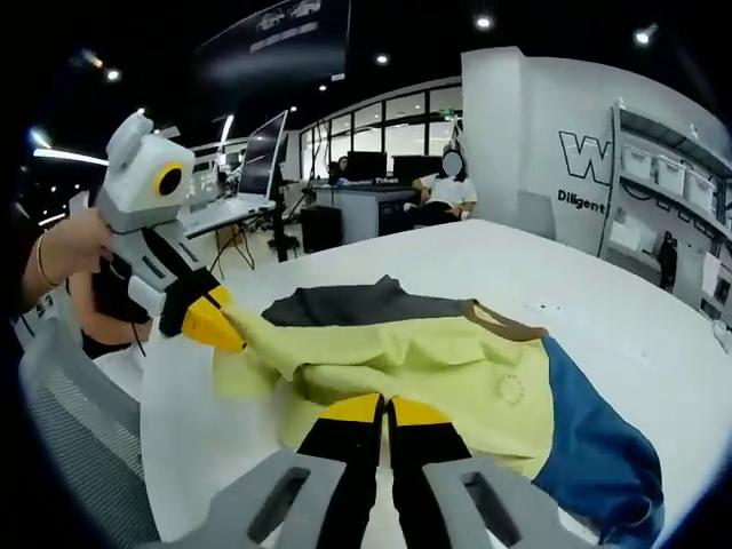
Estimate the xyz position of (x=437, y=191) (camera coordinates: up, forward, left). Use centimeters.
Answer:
(86.6, 203.0, -52.7)

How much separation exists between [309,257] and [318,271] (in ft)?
0.299

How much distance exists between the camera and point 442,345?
26.5cm

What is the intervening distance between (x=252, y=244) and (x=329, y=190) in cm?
169.3

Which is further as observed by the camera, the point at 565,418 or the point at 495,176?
the point at 495,176

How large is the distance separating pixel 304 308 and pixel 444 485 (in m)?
0.329

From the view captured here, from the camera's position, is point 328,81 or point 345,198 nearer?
point 345,198

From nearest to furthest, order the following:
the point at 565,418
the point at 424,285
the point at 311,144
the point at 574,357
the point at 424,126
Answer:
1. the point at 565,418
2. the point at 574,357
3. the point at 424,285
4. the point at 424,126
5. the point at 311,144

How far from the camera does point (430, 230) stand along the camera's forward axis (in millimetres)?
771

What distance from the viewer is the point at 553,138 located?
5.238ft

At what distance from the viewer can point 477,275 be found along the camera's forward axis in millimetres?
466

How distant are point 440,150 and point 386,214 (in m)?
1.892

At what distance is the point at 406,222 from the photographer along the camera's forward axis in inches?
81.61

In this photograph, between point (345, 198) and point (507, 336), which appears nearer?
point (507, 336)

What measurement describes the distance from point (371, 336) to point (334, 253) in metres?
0.382

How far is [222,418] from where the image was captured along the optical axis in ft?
0.577

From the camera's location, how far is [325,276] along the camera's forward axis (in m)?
0.461

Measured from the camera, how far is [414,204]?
2160 millimetres

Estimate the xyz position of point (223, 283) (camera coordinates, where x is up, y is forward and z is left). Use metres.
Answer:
(0.008, 0.440, 0.334)

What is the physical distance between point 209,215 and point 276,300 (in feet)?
1.326

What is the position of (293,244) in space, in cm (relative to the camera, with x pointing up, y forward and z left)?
(54.7, 292.7, 110.5)

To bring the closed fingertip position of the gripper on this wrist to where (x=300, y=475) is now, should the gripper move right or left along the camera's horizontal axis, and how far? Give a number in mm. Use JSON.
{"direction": "left", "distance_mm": 34}

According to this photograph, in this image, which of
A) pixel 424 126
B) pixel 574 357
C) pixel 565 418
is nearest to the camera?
pixel 565 418

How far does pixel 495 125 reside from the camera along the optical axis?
5.947 feet

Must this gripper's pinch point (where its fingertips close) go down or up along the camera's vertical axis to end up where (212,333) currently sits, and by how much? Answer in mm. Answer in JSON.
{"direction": "up", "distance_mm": 24}

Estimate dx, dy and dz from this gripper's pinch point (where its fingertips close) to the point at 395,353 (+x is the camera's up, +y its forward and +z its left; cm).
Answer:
(-1.0, 10.0, -0.4)

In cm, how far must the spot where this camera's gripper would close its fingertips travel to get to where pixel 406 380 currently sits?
10.9
